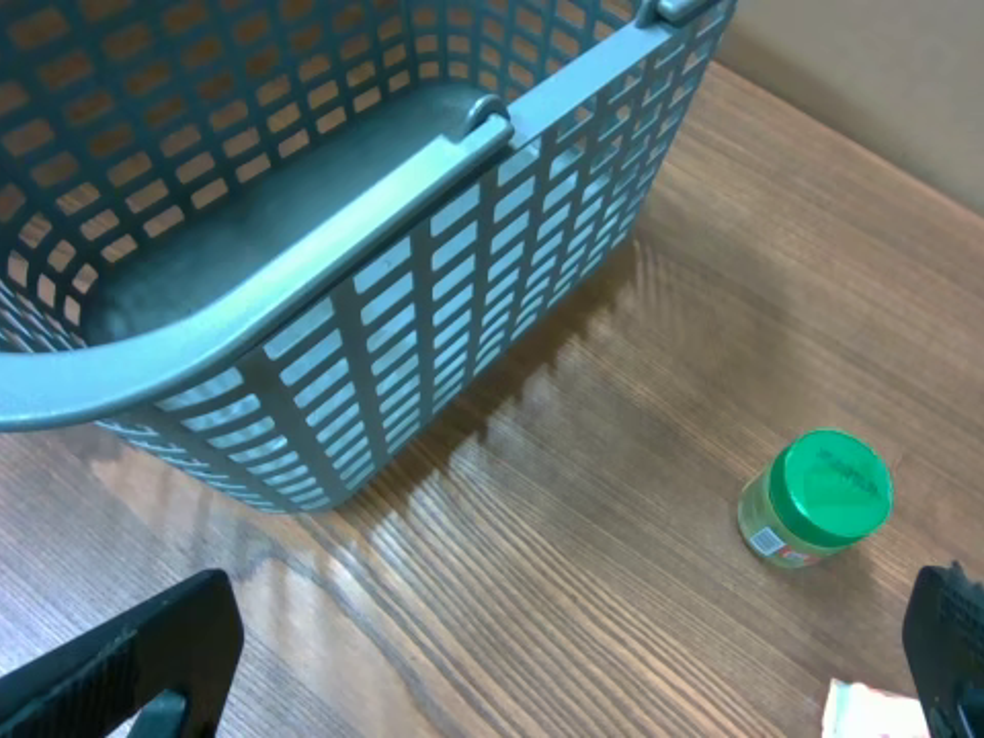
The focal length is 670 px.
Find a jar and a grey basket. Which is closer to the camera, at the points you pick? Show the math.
Jar: pixel (816, 501), depth ~ 37.4 cm
Grey basket: pixel (271, 197), depth ~ 50.5 cm
Comparison: 37.4 < 50.5
Closer to the camera: jar
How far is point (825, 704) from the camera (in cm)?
40.2
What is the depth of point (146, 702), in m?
0.077
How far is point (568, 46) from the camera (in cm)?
49.8
